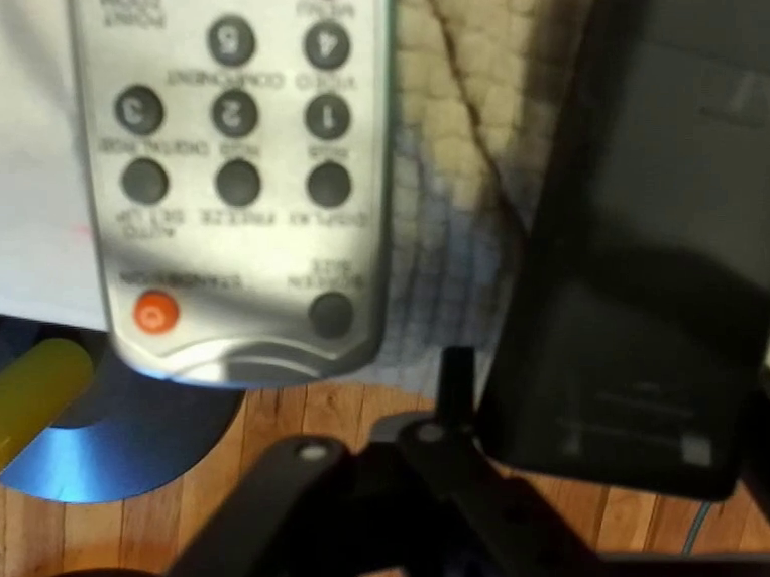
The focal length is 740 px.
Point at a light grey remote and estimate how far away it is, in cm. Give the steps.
Pixel: (233, 39)
Edge pixels: (88, 167), (388, 167)
Apparent size = 388 − 88 = 300 px
Physical size ≈ 4.8 cm
Depth = focal length × physical size ÷ apparent size = 740 × 4.8 ÷ 300 = 11.8 cm
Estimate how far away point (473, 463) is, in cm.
11.3
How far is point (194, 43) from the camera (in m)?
0.116
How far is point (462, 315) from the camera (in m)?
0.172
